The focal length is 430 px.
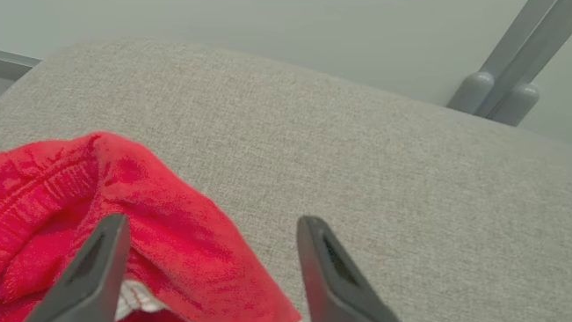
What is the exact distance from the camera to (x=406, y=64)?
2.191 feet

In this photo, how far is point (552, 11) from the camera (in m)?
0.595

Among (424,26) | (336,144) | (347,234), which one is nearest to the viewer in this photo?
(347,234)

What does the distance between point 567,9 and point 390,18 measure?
0.200m

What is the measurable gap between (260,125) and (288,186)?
5.0 cm

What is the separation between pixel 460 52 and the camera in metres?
0.646

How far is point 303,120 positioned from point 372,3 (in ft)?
1.269

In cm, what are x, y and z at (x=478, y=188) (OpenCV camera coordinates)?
(11.1, 1.7, 27.4)

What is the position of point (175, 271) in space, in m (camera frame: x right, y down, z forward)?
(-0.033, 0.033, 0.125)

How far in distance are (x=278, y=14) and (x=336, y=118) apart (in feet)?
1.277

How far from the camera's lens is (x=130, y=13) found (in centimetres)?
65.5

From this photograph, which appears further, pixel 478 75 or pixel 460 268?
pixel 478 75

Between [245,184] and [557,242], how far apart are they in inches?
6.82

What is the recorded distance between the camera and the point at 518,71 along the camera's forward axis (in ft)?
2.141

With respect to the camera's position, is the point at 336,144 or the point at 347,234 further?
the point at 336,144

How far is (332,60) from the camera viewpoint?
0.676m

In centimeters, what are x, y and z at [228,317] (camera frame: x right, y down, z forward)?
(-1.7, 4.9, 12.9)

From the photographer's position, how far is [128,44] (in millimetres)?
309

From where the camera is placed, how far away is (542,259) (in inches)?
9.78

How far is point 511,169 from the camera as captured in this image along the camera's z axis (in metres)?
0.294

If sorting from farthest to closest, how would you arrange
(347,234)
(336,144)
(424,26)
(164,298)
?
1. (424,26)
2. (336,144)
3. (347,234)
4. (164,298)

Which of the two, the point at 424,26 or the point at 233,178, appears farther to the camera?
the point at 424,26

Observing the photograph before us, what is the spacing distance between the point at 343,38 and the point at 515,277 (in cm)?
47.6
